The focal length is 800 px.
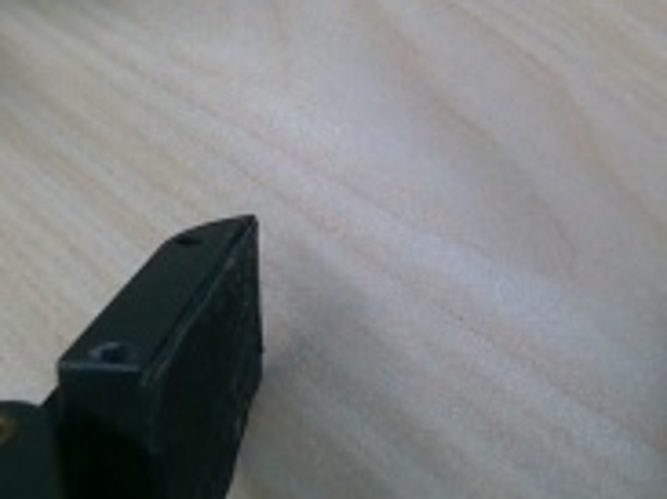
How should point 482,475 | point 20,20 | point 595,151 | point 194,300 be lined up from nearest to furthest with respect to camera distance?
point 194,300
point 482,475
point 595,151
point 20,20

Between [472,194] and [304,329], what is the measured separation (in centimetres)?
3.3

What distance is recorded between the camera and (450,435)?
0.104 metres

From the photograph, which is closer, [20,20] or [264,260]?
[264,260]

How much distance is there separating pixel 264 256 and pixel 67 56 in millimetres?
54

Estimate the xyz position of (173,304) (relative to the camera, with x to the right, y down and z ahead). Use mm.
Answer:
(-14, 5, 75)

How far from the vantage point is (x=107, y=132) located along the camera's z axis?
13.2 cm

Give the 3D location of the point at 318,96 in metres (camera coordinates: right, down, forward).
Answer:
(-0.002, -0.026, 0.132)

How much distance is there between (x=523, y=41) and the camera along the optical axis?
0.134 meters

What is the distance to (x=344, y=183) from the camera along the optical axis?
0.406 ft

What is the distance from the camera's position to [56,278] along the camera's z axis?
121 mm

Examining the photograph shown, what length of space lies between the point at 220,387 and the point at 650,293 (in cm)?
6.5

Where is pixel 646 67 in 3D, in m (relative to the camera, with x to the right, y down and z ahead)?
(0.054, -0.031, 0.129)

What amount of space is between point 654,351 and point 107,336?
0.074 m

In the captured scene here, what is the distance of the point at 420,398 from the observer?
10.7 centimetres

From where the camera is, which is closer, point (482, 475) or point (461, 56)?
point (482, 475)

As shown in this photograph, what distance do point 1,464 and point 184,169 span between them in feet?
0.233

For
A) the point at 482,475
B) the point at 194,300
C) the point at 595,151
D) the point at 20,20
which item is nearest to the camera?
the point at 194,300

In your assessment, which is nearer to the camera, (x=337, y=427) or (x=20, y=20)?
(x=337, y=427)

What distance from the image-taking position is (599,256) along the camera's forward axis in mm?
114

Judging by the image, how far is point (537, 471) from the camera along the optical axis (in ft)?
0.331

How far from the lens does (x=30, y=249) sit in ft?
0.405

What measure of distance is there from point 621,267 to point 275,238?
0.052 metres
